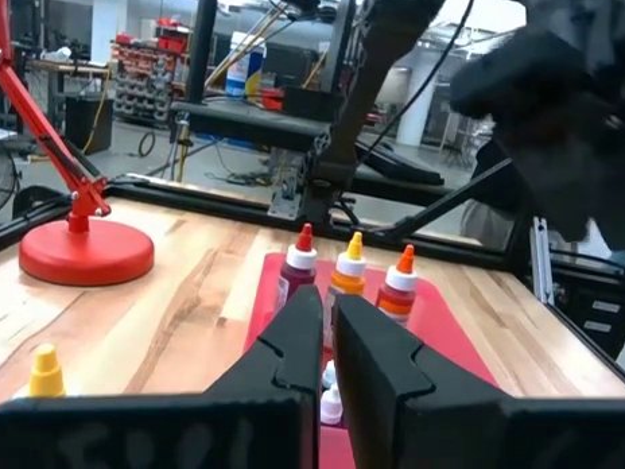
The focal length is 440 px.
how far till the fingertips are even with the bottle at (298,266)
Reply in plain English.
Approximately 300 millimetres.
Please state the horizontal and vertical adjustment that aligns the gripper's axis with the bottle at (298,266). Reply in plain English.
You'd move 5 millimetres left and 126 millimetres down.
